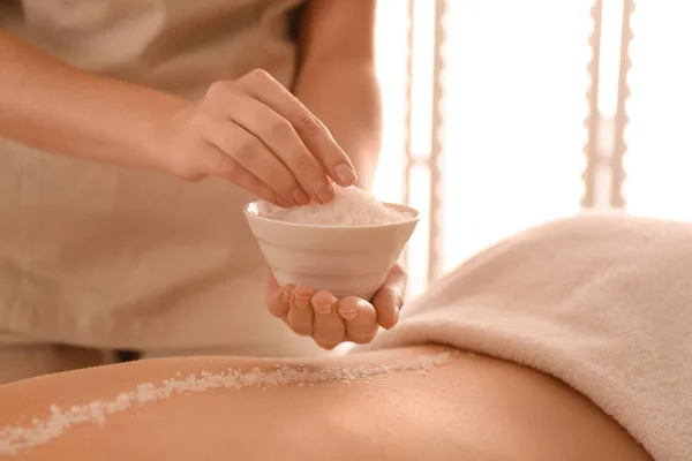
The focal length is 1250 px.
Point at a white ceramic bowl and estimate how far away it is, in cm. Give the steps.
Pixel: (332, 251)
Opposite edges: (261, 247), (399, 254)
Apparent span = √((399 − 261)² + (254 − 247)²) = 138 px
True span ≈ 8.9 cm
Distance from the camera = focal length × true span ÷ apparent span = 1250 × 8.9 ÷ 138 = 80.6 cm
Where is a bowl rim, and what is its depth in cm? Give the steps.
Pixel: (337, 227)
Opposite edges: (245, 213), (420, 218)
Apparent span = √((420 − 245)² + (218 − 213)²) = 175 px
True span ≈ 11.7 cm
Distance from the camera = focal length × true span ÷ apparent span = 1250 × 11.7 ÷ 175 = 83.6 cm
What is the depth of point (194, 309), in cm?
105.1
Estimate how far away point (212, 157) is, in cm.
81.5
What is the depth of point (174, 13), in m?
1.024
